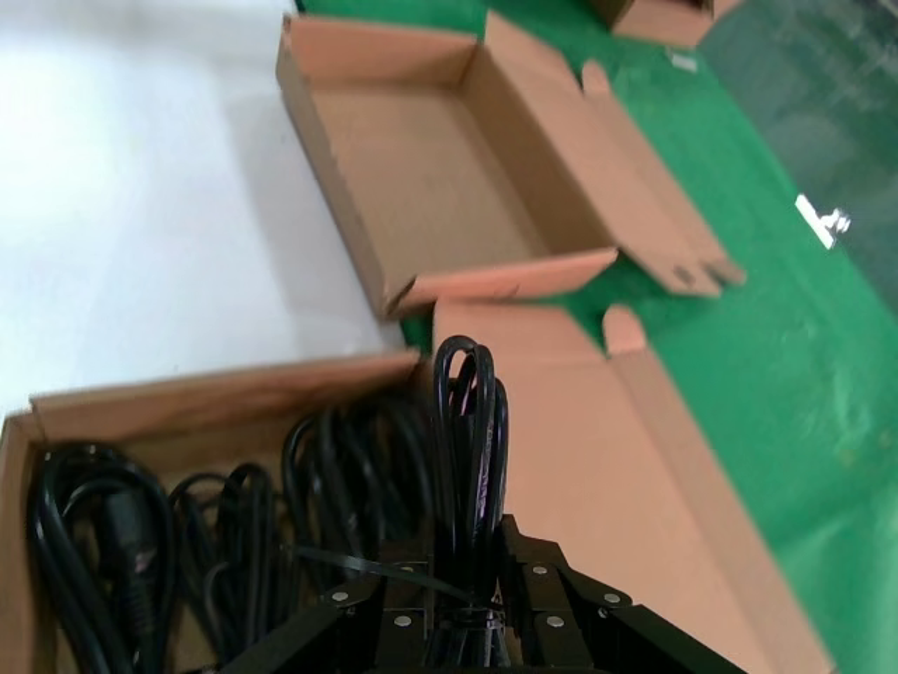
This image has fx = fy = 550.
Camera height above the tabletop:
29.8 cm
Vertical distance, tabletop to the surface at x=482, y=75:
3.8 cm
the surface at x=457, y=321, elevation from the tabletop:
3.7 cm
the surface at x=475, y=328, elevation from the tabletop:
3.3 cm
